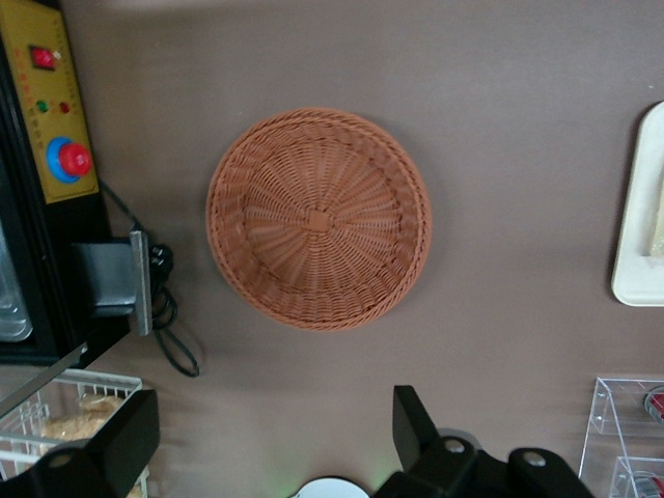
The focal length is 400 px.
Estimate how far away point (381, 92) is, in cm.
50.7
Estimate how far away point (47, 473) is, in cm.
9.6
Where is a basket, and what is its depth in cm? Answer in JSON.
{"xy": [319, 212], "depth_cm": 55.0}
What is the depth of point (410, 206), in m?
0.509
